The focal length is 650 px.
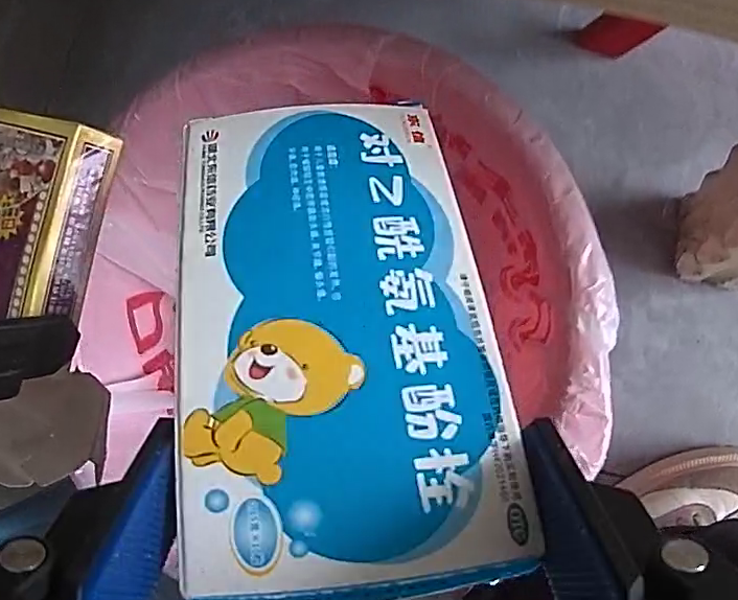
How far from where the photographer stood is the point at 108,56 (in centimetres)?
61.3

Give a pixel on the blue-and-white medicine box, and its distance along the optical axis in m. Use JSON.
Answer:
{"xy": [349, 355], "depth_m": 0.116}

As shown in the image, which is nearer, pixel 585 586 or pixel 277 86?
pixel 585 586

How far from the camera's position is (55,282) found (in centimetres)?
15.5

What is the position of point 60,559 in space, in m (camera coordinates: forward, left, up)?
(0.077, 0.043, -0.037)

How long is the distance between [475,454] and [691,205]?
1.366 feet

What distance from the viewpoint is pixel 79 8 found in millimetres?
629

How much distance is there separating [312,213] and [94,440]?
0.295ft

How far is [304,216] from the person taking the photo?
131mm

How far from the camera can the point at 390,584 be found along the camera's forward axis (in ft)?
0.318

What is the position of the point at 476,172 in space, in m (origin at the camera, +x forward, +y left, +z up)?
(0.318, -0.054, 0.064)

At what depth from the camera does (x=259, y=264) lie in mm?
125

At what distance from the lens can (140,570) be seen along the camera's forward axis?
92mm

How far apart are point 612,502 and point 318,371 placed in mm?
55

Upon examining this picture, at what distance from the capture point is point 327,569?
0.320 feet

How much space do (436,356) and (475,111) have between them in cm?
16.7

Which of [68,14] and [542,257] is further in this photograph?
[68,14]

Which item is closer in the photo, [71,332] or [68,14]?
[71,332]
